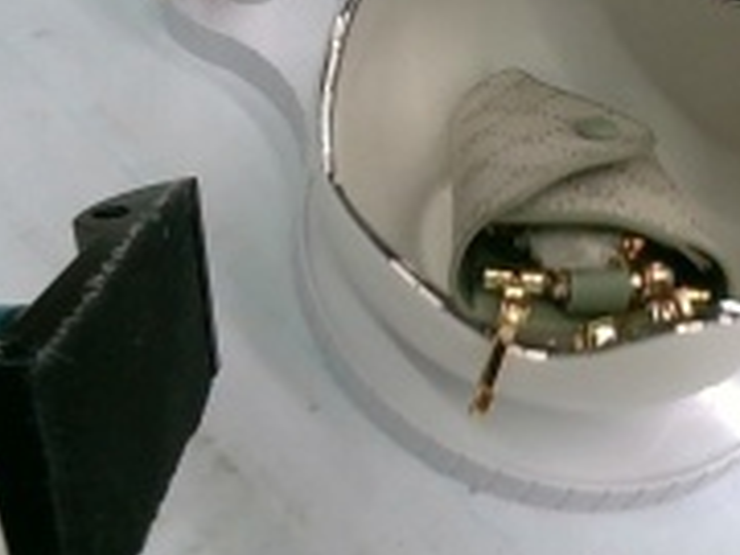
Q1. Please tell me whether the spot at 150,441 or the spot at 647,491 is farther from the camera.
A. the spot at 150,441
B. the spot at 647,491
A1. B.

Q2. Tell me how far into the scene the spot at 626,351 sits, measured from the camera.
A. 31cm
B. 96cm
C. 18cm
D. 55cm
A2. C.

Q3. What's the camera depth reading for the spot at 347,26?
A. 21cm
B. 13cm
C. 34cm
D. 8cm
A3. A.

